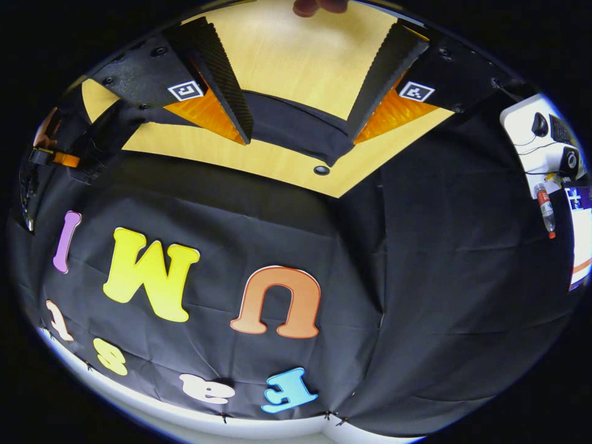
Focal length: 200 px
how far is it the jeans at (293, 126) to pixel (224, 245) 18.3 in
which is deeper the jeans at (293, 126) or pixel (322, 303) pixel (322, 303)
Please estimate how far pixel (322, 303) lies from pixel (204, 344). 18.5 in
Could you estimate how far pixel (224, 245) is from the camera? 24.3 in
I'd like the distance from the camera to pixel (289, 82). 11.8 in
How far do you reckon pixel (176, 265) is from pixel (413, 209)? 36.9 in
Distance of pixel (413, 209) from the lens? 28.8 in
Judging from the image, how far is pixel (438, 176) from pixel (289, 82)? 29.4 in
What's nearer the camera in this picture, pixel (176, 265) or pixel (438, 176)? pixel (176, 265)
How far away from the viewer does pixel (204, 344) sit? 19.5 in
